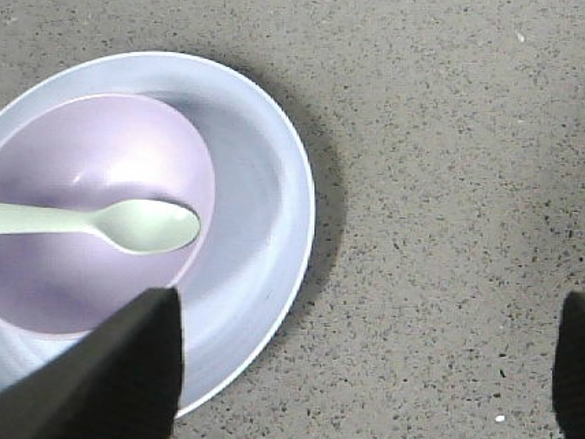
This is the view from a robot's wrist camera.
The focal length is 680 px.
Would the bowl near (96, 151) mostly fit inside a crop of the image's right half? No.
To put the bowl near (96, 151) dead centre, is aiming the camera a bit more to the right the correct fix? No.
